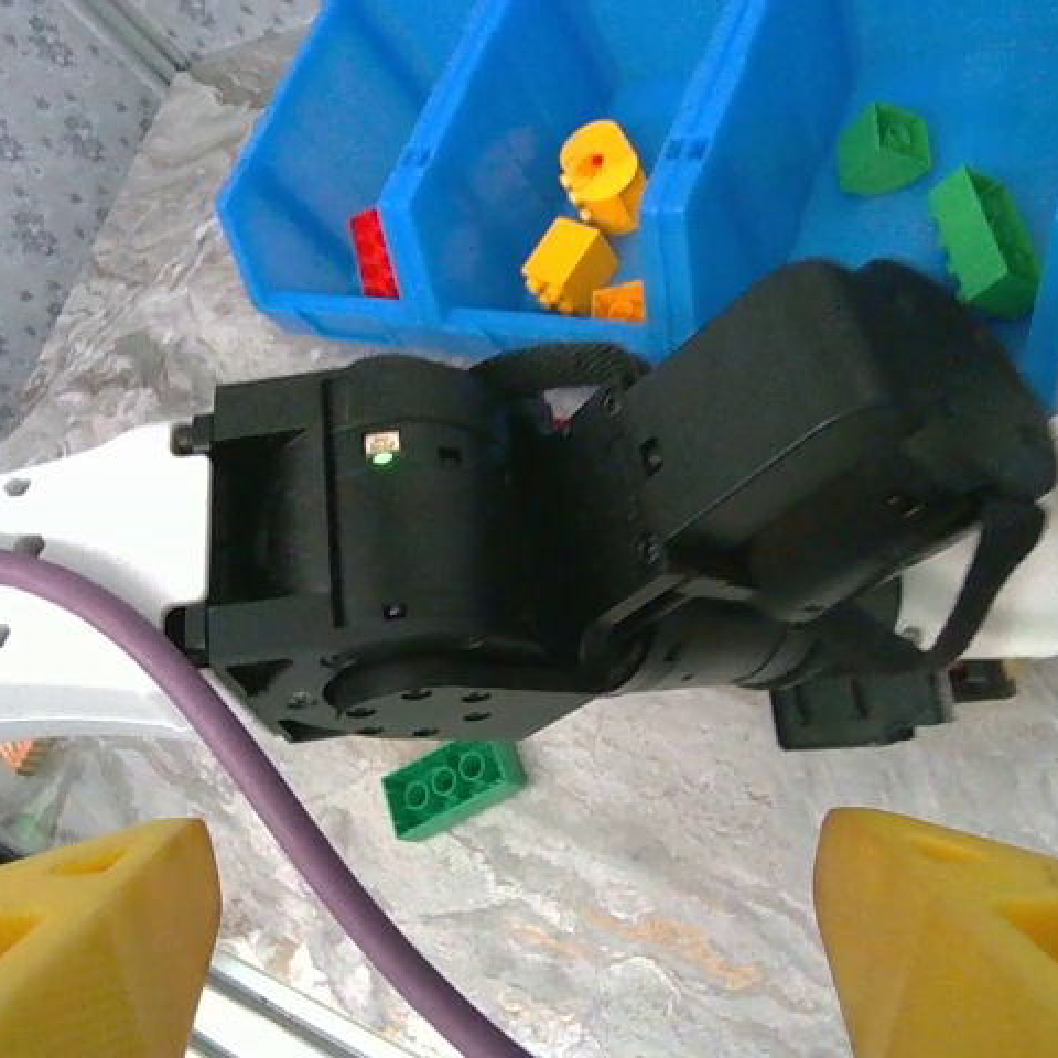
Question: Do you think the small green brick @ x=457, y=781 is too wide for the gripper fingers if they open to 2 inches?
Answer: No.

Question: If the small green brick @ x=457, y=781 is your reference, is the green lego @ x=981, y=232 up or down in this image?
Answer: Up.

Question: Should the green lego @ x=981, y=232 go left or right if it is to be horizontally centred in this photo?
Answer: Left.

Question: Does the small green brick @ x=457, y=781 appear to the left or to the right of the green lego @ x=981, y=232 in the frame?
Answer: Left.

